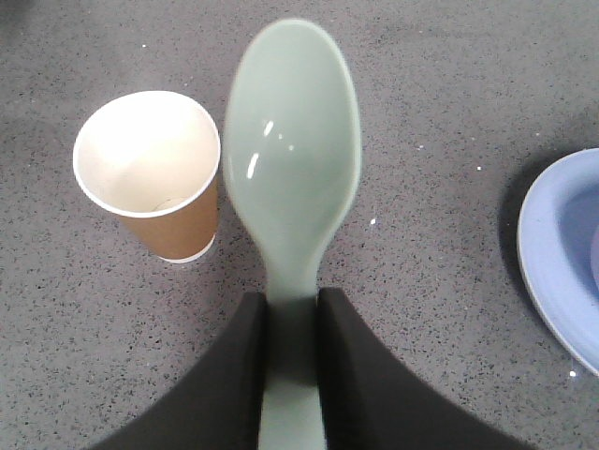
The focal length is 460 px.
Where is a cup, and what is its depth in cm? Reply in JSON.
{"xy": [146, 152], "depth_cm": 33.3}
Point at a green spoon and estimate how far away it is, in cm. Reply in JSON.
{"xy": [292, 150], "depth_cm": 14.3}
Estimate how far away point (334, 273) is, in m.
0.382
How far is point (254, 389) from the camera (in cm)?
8.0
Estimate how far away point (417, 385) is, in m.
0.076
